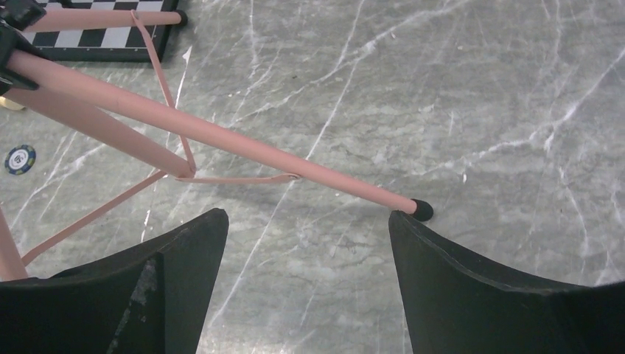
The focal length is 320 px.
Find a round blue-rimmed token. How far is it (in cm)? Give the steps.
Pixel: (22, 155)
Endpoints: (8, 171), (31, 148)
Size in the image = √((31 − 8)² + (171 − 148)²) = 33 px
True size ≈ 4.0 cm
Distance from the camera = focal length × true size ÷ size in the image = 320 × 4.0 ÷ 33 = 38.8 cm
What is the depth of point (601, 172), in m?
0.304
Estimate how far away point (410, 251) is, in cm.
11.4
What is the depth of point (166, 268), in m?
0.092
